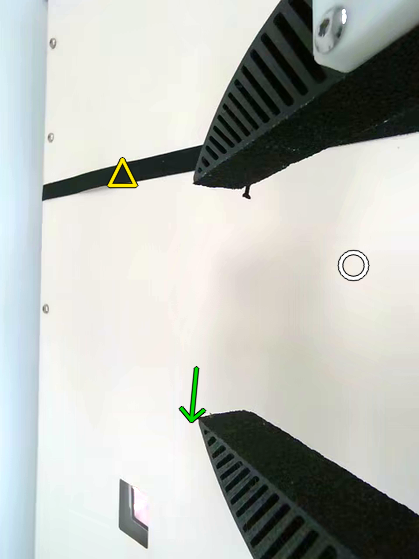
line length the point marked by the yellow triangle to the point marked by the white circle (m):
0.294
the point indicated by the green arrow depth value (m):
0.354
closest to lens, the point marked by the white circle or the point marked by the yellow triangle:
point marked by the white circle
